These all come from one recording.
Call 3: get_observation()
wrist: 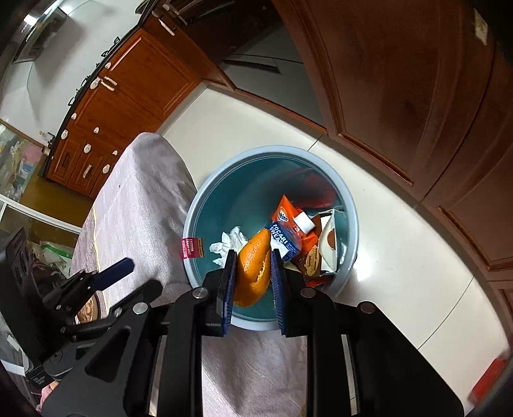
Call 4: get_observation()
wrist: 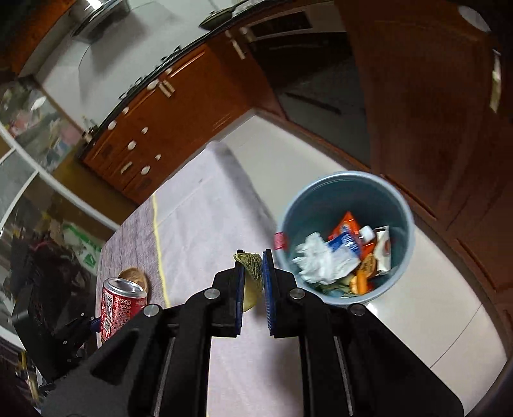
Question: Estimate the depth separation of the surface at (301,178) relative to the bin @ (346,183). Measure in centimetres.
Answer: 60.5 cm.

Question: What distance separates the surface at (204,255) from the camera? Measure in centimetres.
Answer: 32.0 cm.

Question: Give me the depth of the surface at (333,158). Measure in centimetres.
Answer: 91.2 cm.

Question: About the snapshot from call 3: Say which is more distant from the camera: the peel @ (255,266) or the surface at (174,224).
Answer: The surface at (174,224).

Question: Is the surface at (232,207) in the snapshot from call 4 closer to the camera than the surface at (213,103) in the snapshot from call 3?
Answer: Yes.

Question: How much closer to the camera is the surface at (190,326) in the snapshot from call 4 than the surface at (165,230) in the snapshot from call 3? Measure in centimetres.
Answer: 21.5 cm.

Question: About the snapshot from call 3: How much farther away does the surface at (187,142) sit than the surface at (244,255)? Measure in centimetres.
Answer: 103.1 cm.

